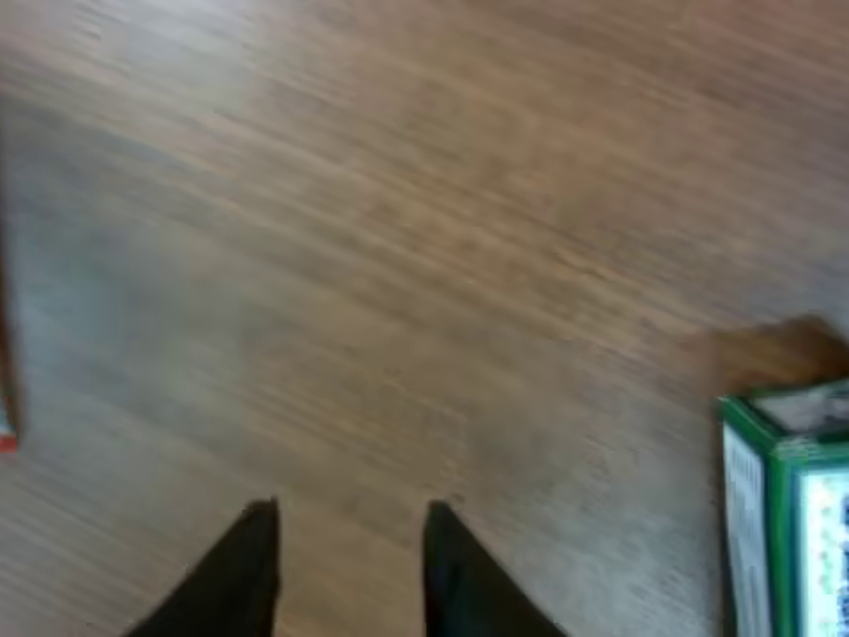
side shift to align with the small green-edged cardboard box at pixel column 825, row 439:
right by 0.085 m
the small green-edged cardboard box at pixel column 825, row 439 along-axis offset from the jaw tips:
0.012 m
